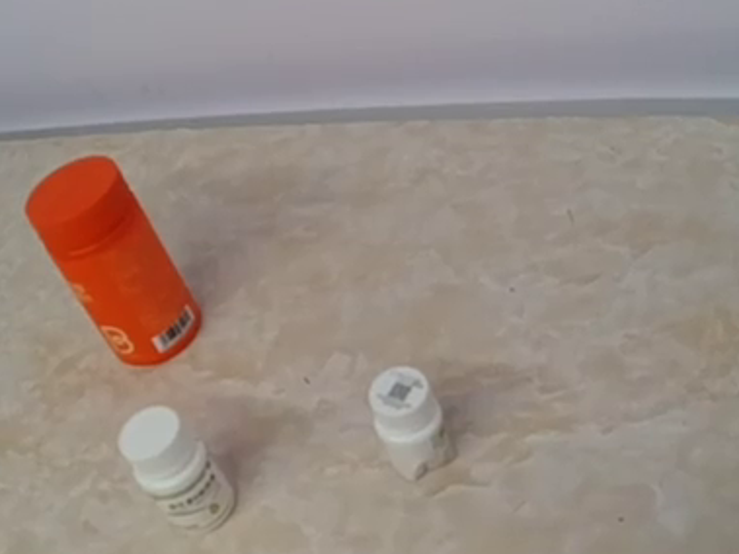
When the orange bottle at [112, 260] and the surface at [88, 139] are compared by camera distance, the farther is the surface at [88, 139].
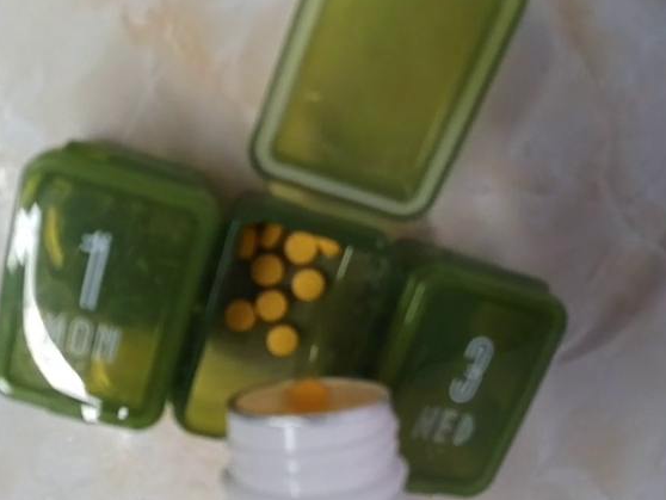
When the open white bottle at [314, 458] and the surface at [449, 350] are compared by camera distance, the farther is the surface at [449, 350].
